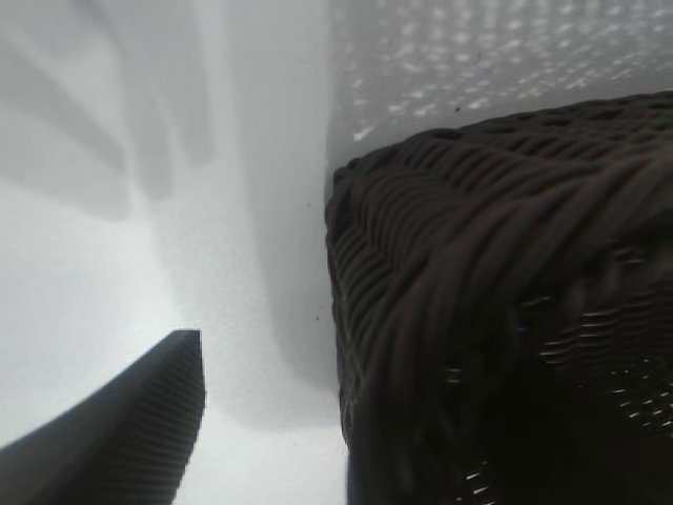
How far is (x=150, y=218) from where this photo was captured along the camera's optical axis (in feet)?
0.52

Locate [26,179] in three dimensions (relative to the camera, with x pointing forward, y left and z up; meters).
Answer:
(0.145, 0.083, 0.016)

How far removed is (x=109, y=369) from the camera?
0.18 m

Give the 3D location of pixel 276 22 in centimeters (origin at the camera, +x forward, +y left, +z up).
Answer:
(14.7, 1.8, 5.8)

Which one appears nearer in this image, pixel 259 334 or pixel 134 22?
pixel 134 22

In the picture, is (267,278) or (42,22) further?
(267,278)

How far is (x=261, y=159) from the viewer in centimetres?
16.2

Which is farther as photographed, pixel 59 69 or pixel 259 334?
pixel 259 334

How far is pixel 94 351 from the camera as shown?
17.4cm

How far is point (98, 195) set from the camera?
0.15 metres

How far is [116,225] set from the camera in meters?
0.16

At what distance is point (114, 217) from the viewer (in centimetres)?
15.5

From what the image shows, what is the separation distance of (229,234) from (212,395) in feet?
0.20

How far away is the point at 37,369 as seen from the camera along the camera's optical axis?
0.17 meters

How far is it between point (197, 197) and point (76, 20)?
2.12 inches

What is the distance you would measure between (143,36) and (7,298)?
8.3 cm

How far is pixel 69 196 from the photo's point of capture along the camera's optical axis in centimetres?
15.0

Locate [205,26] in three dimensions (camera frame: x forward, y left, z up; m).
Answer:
(0.142, 0.036, 0.055)

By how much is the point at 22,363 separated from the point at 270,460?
97mm

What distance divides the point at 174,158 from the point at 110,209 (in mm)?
23

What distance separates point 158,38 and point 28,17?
2.9 centimetres
